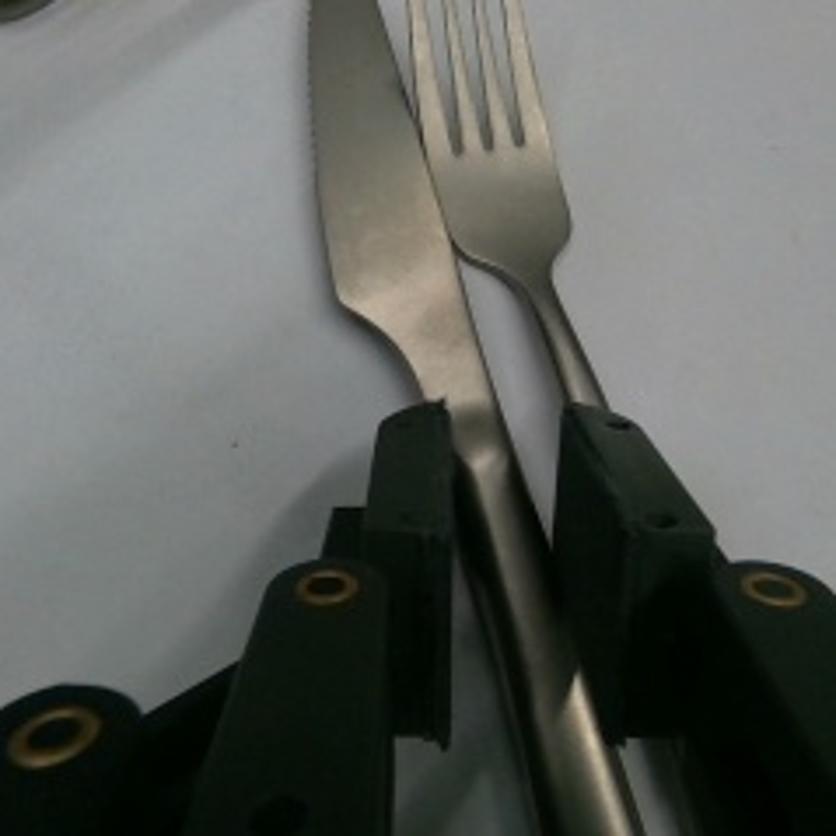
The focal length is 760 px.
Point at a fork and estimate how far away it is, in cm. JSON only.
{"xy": [494, 176], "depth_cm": 13.5}
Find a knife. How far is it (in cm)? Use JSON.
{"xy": [393, 267], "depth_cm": 12.6}
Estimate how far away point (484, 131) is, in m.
0.136
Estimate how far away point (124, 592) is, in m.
0.107
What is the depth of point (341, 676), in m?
0.057
